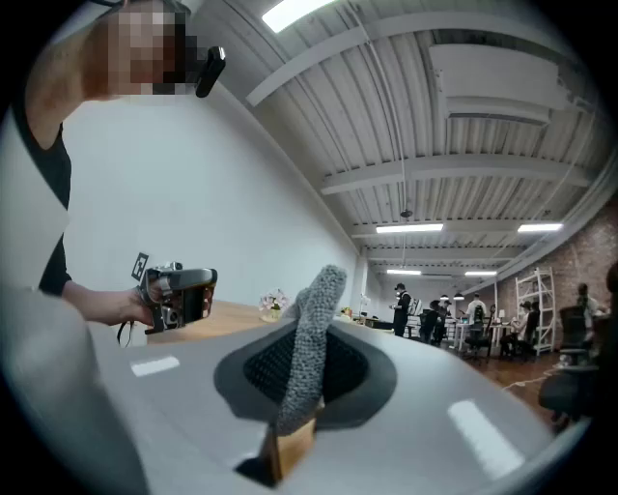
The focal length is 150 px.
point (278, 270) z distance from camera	1.92 m.
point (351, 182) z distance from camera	2.19 m.
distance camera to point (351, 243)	3.94 m.
